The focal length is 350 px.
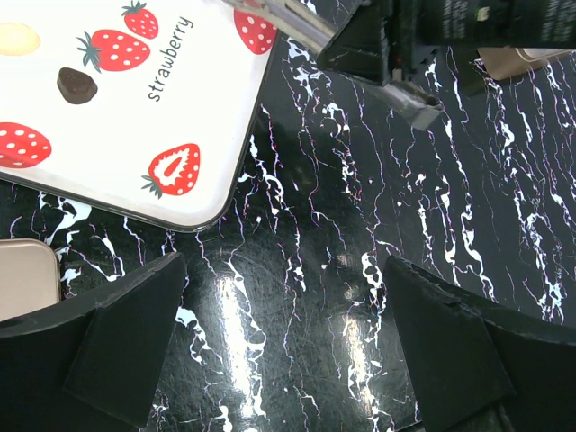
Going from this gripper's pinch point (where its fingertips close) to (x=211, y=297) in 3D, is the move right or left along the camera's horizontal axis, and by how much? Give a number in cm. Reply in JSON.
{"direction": "left", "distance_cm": 7.4}

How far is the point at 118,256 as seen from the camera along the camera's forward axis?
319 millimetres

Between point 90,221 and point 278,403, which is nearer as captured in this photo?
point 90,221

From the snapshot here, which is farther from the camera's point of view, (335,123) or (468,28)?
(335,123)

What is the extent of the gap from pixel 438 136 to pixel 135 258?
423mm

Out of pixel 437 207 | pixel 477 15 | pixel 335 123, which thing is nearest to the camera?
pixel 477 15

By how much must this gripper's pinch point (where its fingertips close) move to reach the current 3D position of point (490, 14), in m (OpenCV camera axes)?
(0.128, -0.147, 0.067)

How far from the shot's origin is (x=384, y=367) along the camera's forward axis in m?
0.40

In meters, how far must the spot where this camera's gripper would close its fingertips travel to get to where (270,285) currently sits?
0.22

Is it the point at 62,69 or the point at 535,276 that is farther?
the point at 535,276

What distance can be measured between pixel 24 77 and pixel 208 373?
318mm

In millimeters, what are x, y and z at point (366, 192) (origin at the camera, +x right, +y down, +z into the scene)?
(96, -34, 433)

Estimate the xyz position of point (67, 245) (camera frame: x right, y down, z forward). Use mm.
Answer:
(-195, 23, 306)

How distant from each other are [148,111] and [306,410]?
1.127 feet

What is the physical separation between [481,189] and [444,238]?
0.365 ft

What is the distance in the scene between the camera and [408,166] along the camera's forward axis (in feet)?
1.53

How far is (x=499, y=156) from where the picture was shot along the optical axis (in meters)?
0.54

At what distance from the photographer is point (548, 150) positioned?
58.6cm

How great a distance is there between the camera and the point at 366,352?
39.4cm

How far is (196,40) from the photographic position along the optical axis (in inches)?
15.05

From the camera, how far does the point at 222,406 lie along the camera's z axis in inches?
12.94

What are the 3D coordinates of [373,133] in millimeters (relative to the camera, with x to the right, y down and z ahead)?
(108, -111, 454)

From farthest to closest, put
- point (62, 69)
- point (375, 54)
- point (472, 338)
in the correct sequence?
point (62, 69) → point (375, 54) → point (472, 338)

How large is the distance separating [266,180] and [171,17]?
20.4 cm

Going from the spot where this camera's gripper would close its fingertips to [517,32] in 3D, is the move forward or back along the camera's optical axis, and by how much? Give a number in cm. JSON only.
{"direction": "forward", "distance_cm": 6.7}

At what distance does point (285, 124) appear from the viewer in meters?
0.41

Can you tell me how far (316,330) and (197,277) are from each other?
0.455 ft
